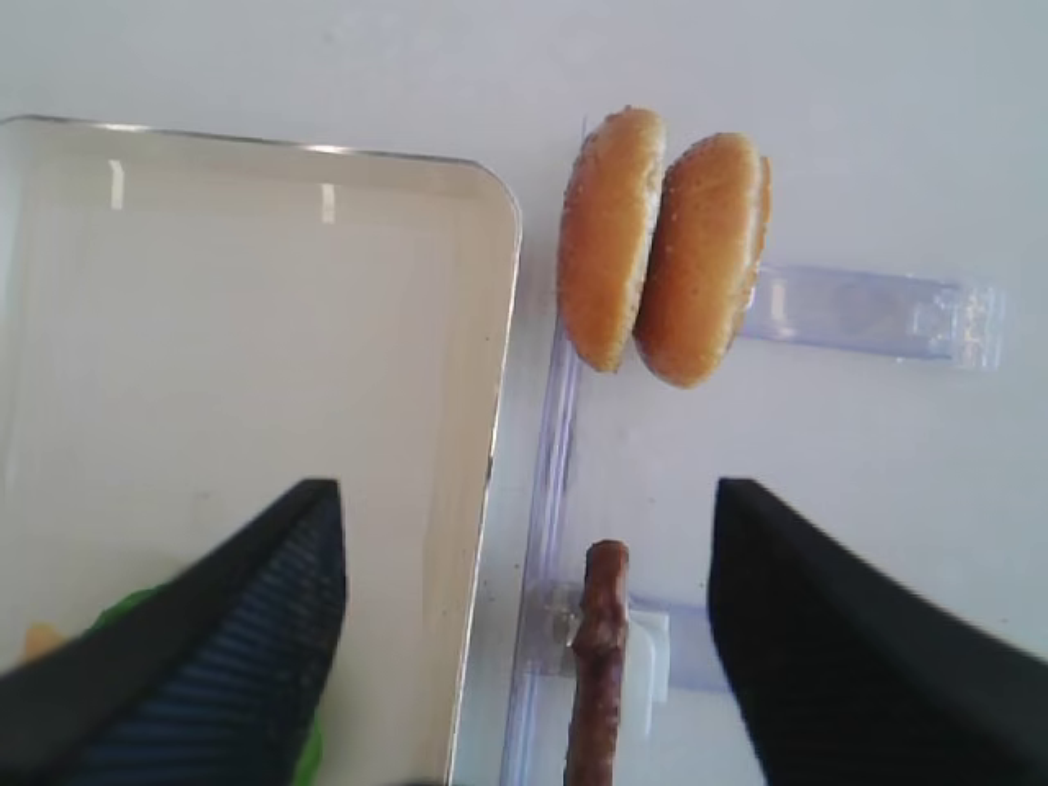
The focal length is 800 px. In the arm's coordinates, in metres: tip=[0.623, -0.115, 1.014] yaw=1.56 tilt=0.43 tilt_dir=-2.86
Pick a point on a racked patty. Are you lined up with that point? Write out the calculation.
Racked patty: pixel (598, 672)
Spot straight below the gripper: (590, 441)
Gap right in the image ≈ 0.007 m
Gap up in the image ≈ -0.066 m
Image right, in the arm's axes = (cos(yaw), sin(yaw)) = (cos(1.56), sin(1.56)) = (0.011, 1.000)
Image up, in the arm's axes = (-sin(yaw), cos(yaw)) = (-1.000, 0.011)
Move = gap right × image right + gap up × image up = 0.007 × (0.011, 1.000) + (-0.066) × (-1.000, 0.011) = (0.066, 0.006) m
Goal = tip + move = (0.623, -0.115) + (0.066, 0.006) = (0.689, -0.109) m
Length of the move = √(0.066² + 0.006²) = 0.066 m
Lined up (within 0.02 m)? 0.066 ≥ 0.02, so no
